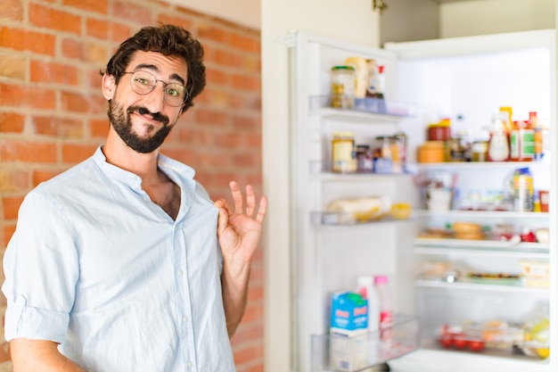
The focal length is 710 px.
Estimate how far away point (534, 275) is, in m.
2.76
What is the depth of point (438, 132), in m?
3.03
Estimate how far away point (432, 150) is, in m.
3.01
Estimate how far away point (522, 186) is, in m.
2.81
